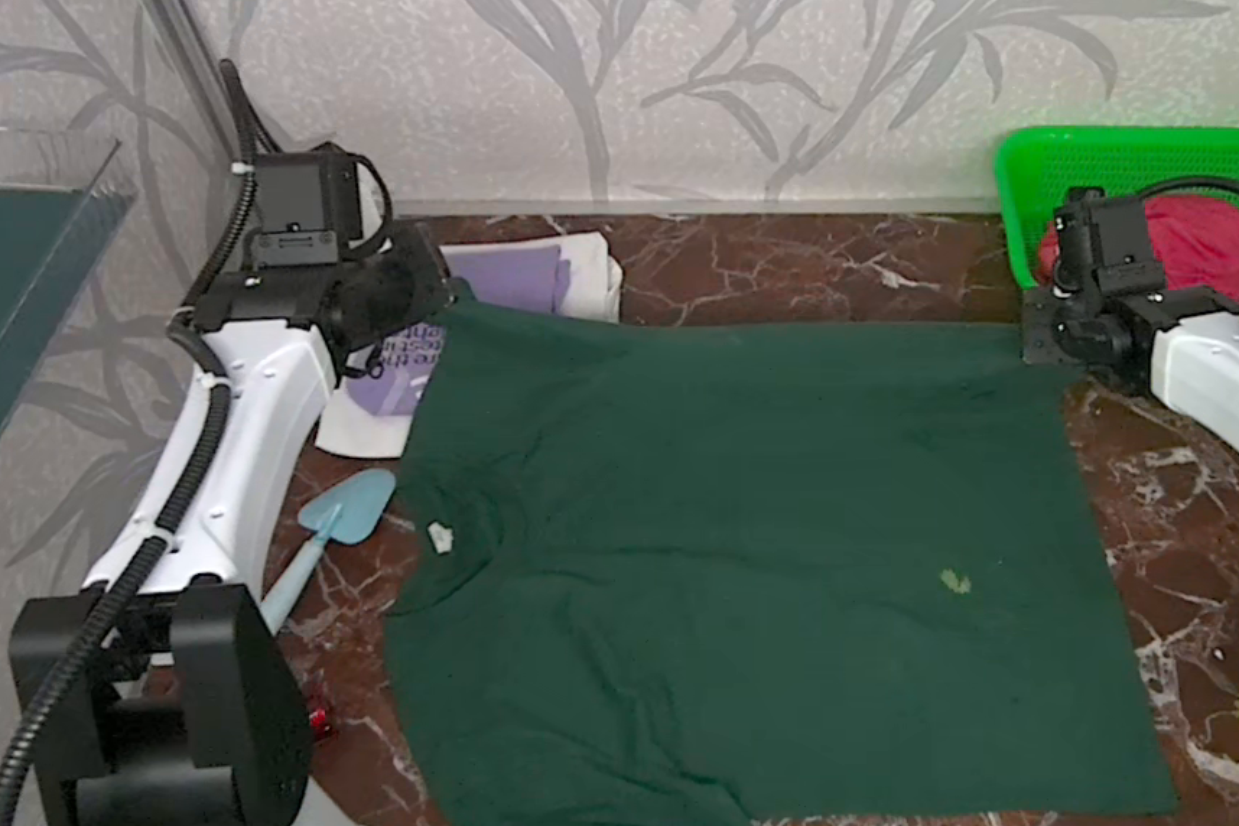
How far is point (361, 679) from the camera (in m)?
0.89
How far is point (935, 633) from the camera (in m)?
0.91
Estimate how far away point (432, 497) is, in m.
0.99
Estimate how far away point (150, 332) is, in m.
1.05
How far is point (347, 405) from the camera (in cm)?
102.7
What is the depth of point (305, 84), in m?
1.15
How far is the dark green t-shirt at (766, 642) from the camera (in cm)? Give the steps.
Edges: (414, 736), (1117, 548)
Real size ≈ 63.0 cm
Apparent size = √((1117 − 414)² + (736 − 548)²) = 728 px
Focal length ≈ 1060 px
Distance from the camera = focal length × real size / apparent size = 1060 × 63.0 / 728 = 91.7 cm
